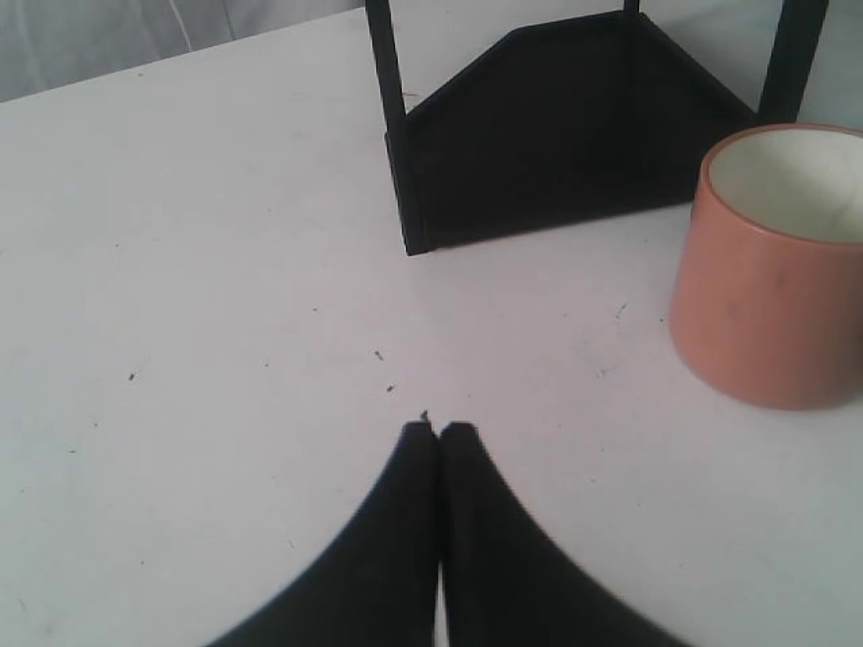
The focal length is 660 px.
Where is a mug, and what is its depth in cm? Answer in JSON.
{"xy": [773, 270], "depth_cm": 23.0}
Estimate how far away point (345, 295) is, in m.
0.369
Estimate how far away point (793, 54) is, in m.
0.338
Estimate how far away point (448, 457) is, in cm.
10.0
